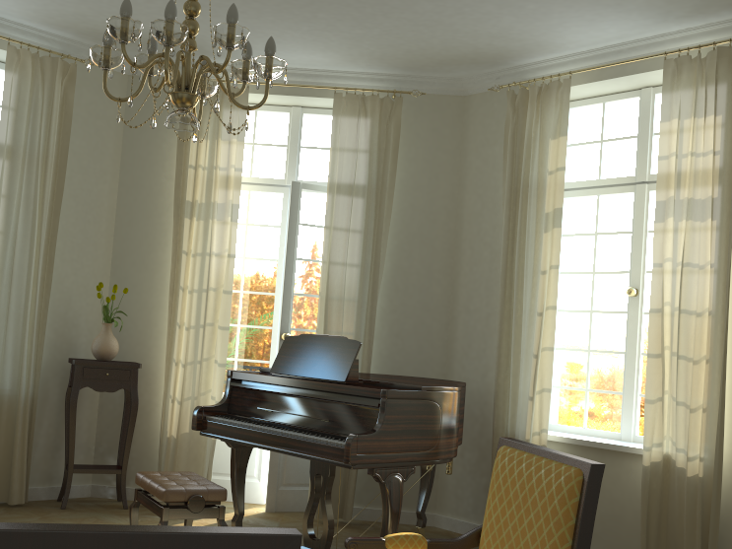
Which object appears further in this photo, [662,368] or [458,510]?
[458,510]

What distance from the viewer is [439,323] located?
7085 millimetres

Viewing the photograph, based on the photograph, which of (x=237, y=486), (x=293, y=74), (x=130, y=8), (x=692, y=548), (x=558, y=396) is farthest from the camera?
(x=293, y=74)

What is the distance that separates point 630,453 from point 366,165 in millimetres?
2950

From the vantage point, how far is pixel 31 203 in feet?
21.2

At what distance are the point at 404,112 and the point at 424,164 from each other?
455 mm

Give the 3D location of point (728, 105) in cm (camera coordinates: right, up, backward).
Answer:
(222, 103, -549)

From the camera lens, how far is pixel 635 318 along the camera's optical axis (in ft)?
20.5

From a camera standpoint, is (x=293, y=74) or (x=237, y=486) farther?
(x=293, y=74)

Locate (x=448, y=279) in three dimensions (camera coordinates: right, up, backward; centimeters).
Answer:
(67, -4, -711)

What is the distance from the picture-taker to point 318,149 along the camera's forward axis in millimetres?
7522

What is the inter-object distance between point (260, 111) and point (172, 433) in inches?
111

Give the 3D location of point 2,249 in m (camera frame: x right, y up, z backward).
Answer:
(-2.68, 0.18, -6.35)

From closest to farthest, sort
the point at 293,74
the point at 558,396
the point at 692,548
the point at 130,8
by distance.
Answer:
the point at 130,8, the point at 692,548, the point at 558,396, the point at 293,74

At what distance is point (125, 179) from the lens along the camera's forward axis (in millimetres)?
7184

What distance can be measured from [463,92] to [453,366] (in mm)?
2233

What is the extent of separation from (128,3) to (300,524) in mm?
4527

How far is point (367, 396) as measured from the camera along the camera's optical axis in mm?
4917

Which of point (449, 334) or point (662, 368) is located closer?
point (662, 368)

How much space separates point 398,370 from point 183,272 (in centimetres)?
190

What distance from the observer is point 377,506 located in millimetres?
6964

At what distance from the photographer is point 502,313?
6451 millimetres

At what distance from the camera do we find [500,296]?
648 cm
